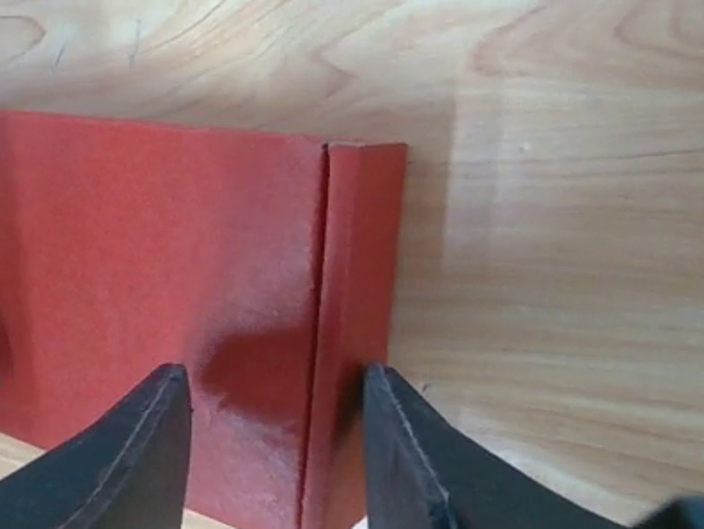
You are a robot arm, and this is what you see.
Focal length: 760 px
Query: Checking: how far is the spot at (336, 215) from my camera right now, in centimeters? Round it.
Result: Approximately 13 cm.
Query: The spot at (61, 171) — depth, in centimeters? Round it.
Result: I'd say 16 cm.
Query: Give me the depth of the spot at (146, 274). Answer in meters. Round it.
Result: Looks like 0.16 m.
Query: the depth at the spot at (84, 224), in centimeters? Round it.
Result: 16 cm or so.
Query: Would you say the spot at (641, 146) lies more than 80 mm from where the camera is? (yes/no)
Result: Yes.
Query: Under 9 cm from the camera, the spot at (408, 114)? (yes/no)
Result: No.
